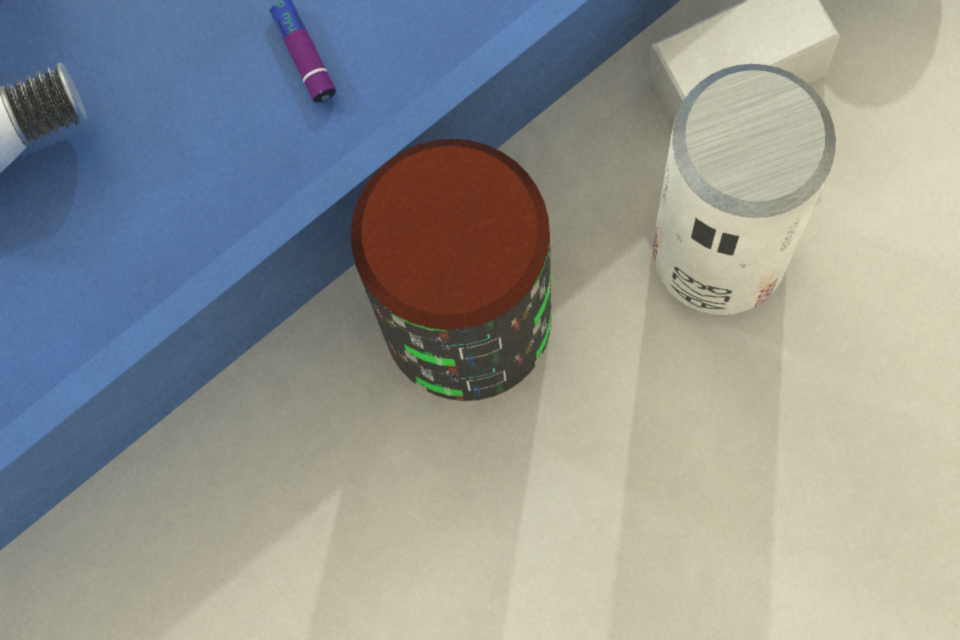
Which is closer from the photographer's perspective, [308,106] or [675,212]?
[675,212]

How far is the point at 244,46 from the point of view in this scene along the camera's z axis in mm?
738

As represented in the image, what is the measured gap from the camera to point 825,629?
2.206 ft

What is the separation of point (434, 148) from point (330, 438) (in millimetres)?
151

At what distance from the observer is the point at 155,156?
728mm

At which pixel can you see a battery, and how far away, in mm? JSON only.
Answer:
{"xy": [302, 51], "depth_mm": 725}

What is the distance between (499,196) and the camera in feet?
1.942

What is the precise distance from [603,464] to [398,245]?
0.491 ft

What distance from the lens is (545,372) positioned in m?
0.702

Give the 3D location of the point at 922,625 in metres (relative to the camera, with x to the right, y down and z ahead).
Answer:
(0.165, 0.114, 0.671)

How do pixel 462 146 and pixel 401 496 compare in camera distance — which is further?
pixel 401 496

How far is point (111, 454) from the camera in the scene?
2.278 ft

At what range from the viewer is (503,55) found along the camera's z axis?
65.5 centimetres

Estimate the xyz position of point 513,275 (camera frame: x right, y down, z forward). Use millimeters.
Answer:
(11, -15, 585)

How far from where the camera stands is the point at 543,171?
2.370 ft

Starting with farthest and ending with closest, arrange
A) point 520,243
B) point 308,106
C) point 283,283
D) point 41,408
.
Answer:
point 308,106 > point 283,283 > point 41,408 > point 520,243

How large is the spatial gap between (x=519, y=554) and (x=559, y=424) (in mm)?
53

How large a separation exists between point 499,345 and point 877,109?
0.675ft

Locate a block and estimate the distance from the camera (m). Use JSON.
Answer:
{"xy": [740, 41], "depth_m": 0.687}
